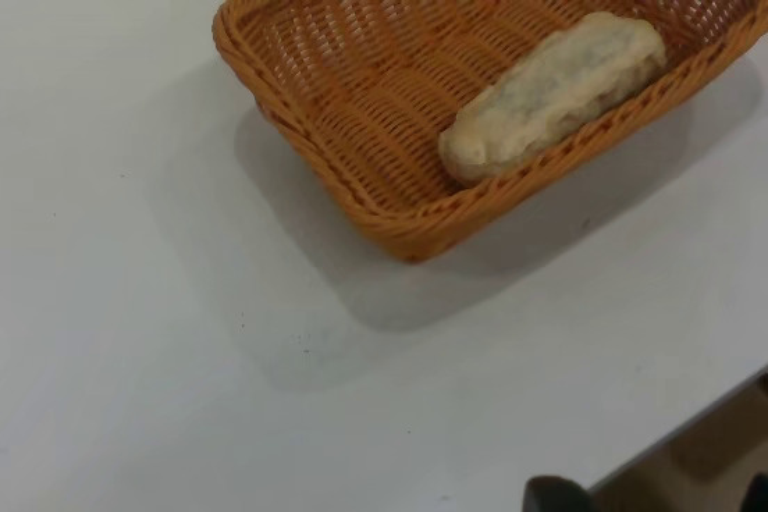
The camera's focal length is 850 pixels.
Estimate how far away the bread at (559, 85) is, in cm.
49.0
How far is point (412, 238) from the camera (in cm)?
40.7
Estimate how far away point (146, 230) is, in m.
0.538
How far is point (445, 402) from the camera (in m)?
0.457
